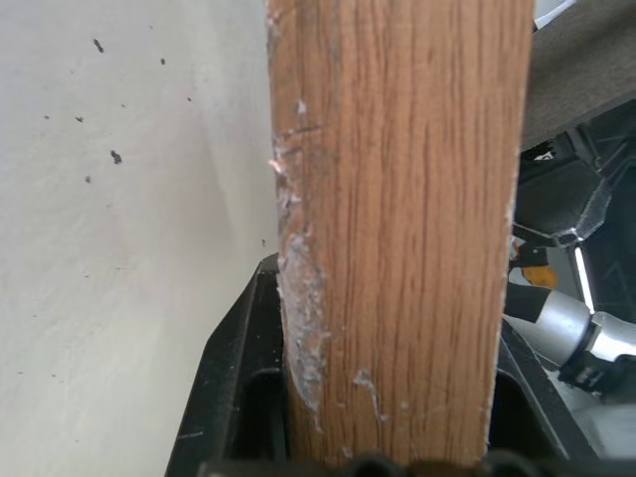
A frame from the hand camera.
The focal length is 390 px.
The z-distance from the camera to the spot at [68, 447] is 11 centimeters.
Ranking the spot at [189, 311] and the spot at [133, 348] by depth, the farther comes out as the spot at [189, 311].
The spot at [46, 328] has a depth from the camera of 11 centimeters.
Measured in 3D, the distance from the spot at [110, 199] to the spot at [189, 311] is 6 centimeters.
